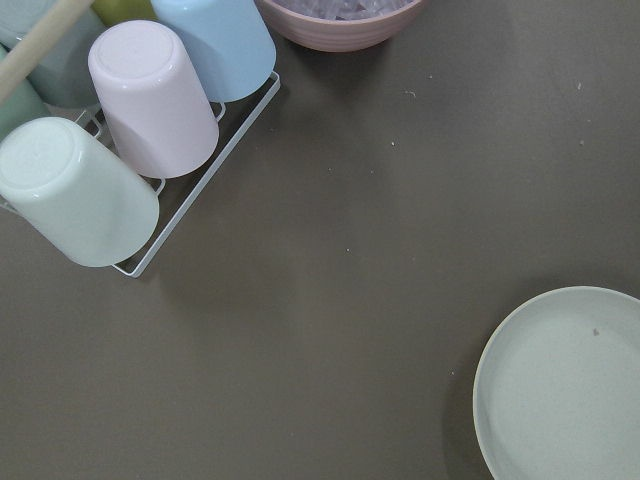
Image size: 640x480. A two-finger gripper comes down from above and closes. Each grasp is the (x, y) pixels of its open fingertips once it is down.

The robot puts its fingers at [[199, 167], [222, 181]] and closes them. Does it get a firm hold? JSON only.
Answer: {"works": true}

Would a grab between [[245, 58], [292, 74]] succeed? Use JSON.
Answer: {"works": false, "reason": "slips"}

